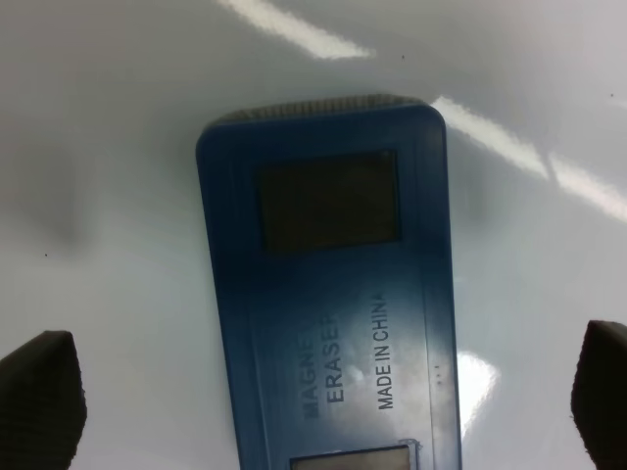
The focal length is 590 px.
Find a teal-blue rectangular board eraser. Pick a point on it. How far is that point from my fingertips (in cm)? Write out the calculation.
Where the fingertips would meet: at (334, 390), depth ~ 12.0 cm
Teal-blue rectangular board eraser: at (333, 295), depth ~ 12.9 cm
Ahead = object depth - fingertip depth = 12.9 - 12.0 = 0.9 cm
Right of the fingertips ~ 0.0 cm
Down from the fingertips ~ -1.8 cm
Total distance = sqrt(ahead**2 + right**2 + down**2) = sqrt(0.9**2 + 0.0**2 + (-1.8)**2) = 2.0 cm
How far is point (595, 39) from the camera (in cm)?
14.2
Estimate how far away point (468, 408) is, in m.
0.16
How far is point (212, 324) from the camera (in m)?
0.16
